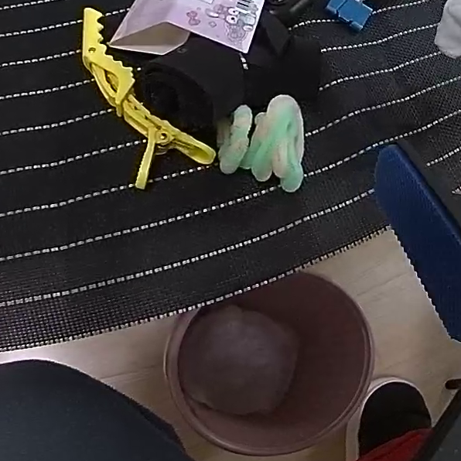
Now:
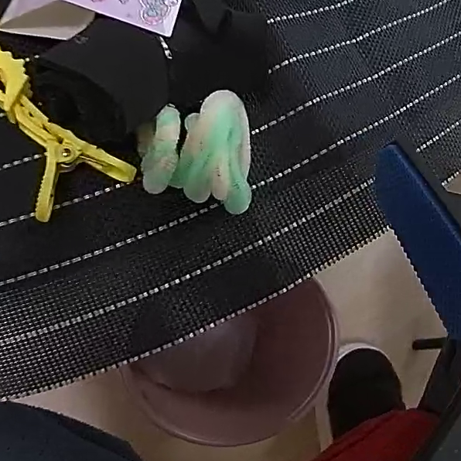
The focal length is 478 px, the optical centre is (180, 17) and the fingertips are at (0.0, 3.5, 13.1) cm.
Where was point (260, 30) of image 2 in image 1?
[315, 54]
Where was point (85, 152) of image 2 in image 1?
[177, 137]
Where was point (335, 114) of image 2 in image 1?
[373, 125]
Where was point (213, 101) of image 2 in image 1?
[277, 102]
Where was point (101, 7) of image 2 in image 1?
[196, 29]
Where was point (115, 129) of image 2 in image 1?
[207, 116]
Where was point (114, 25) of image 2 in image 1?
[205, 42]
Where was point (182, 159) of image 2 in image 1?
[251, 144]
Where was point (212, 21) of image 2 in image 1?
[278, 44]
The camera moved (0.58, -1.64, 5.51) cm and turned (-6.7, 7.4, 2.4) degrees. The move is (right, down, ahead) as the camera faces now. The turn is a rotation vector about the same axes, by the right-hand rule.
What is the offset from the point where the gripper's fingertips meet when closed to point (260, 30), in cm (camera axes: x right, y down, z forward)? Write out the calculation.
In image 1: (315, 54)
Lens distortion: small
Corrected for the turn = (315, 54) rotated by (6.7, -7.4, -2.4) degrees = (250, -7)
Shift in y = -7 - 30 = -37 px
Pixels from centre = -7 - 17 = -24 px
Depth = (focal length * move down - pixels from centre * move ahead) / shift = (478 * (-1.64) - (-24) * 5.51) / (-37) = (-783.92 - (-132.24)) / (-37) = -651.68 / (-37) = 17.6 cm
Right of the camera = (x - centre x) * depth / focal length = (260 - 180) * 17.6 / 478 = 2.9 cm
Down from the camera = (y - centre y) * depth / focal length = (30 - 17) * 17.6 / 478 = 0.5 cm
Offset = (right, down, depth) - fingertips = (2.9, 0.5, 17.6) - (0.0, 3.5, 13.1) = (2.9, -3.0, 4.5) cm
Would closing now pinch that exact spot? no
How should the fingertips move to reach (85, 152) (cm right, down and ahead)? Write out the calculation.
In image 1: (177, 137)
Lens distortion: small
Corrected for the turn = (177, 137) rotated by (6.7, -7.4, -2.4) degrees = (119, 81)
Shift in y = 81 - 152 = -71 px
Pixels from centre = 81 - 17 = 64 px
Depth = (focal length * move down - pixels from centre * move ahead) / shift = (478 * (-1.64) - 64 * 5.51) / (-71) = (-783.92 - 352.64) / (-71) = -1136.56 / (-71) = 16.0 cm
Right of the camera ~ -3.3 cm
Down from the camera ~ 4.7 cm
Offset = (right, down, depth) - fingertips = (-3.3, 4.7, 16.0) - (0.0, 3.5, 13.1) = (-3.3, 1.2, 2.9) cm
Would closing now pinch that exact spot? no
